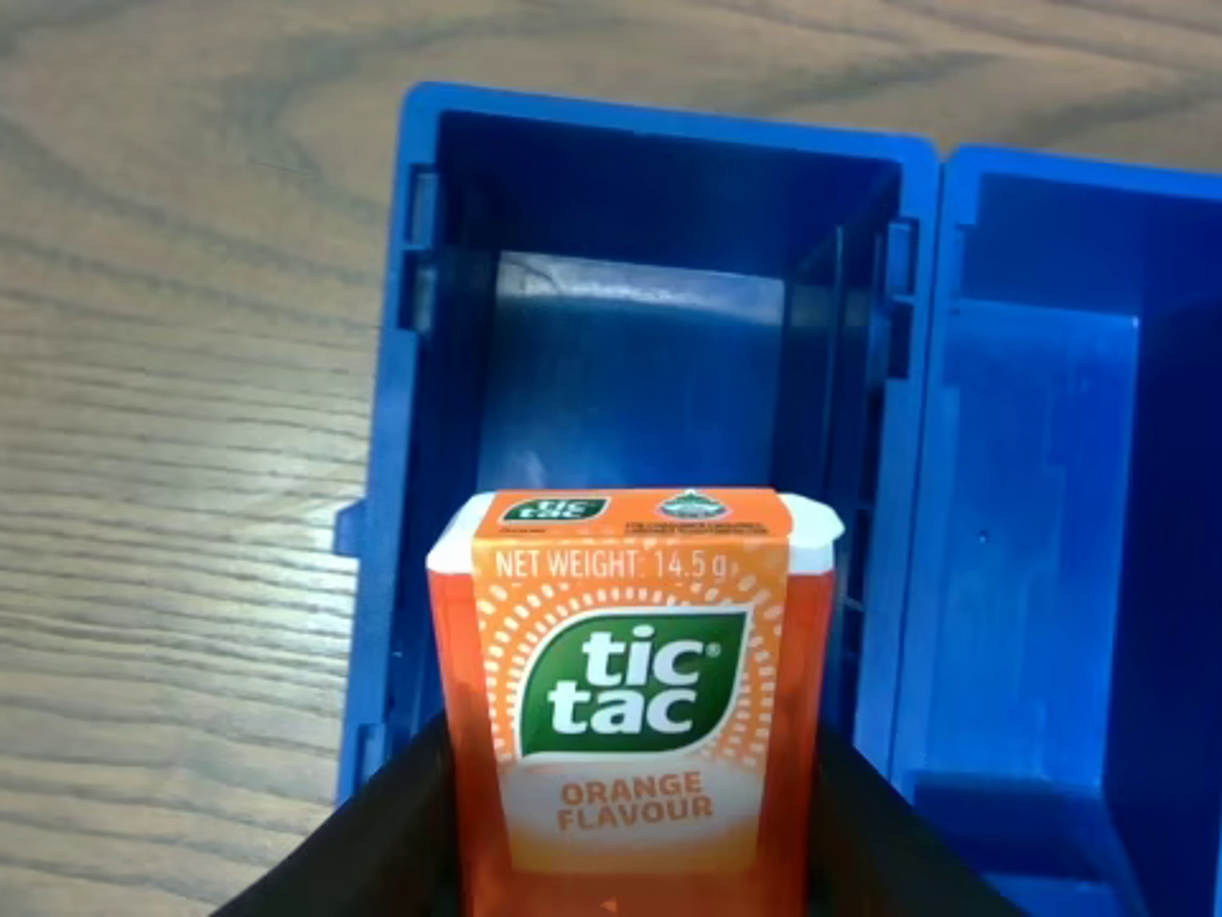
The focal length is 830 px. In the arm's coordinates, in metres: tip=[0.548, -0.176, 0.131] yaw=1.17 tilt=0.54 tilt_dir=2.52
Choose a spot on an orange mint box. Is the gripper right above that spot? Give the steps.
Orange mint box: at (640, 689)
Going straight down, the gripper lands at: (618, 766)
Error right in the picture: about 0.000 m
Error up in the picture: about 0.013 m
Picture right, in the arm's axes = (cos(yaw), sin(yaw)) = (cos(1.17), sin(1.17)) = (0.390, 0.921)
Picture up, in the arm's axes = (-sin(yaw), cos(yaw)) = (-0.921, 0.390)
Move = error right * picture right + error up * picture up = 0.000 * (0.390, 0.921) + 0.013 * (-0.921, 0.390) = (-0.012, 0.005) m
Target = tip + move = (0.548, -0.176) + (-0.012, 0.005) = (0.536, -0.171) m
Distance to move = sqrt((-0.012)^2 + 0.005^2) = 0.013 m
Lined up (within 0.02 m)? 0.013 < 0.02, so yes
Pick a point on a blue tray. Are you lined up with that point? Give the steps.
Blue tray: at (660, 120)
Going straight down, the gripper lands at: (618, 766)
Error right in the picture: about 0.009 m
Error up in the picture: about 0.099 m
Picture right, in the arm's axes = (cos(yaw), sin(yaw)) = (cos(1.17), sin(1.17)) = (0.390, 0.921)
Picture up, in the arm's axes = (-sin(yaw), cos(yaw)) = (-0.921, 0.390)
Move = error right * picture right + error up * picture up = 0.009 * (0.390, 0.921) + 0.099 * (-0.921, 0.390) = (-0.088, 0.047) m
Target = tip + move = (0.548, -0.176) + (-0.088, 0.047) = (0.460, -0.129) m
Distance to move = sqrt((-0.088)^2 + 0.047^2) = 0.100 m
Lined up (within 0.02 m)? 0.100 >= 0.02, so no
